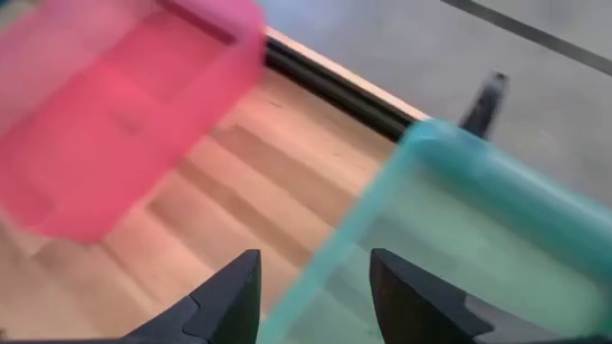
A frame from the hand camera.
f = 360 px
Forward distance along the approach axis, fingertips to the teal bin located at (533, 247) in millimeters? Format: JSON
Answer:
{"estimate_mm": 157}
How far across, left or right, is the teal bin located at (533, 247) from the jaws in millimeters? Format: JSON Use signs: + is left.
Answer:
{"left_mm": -182}
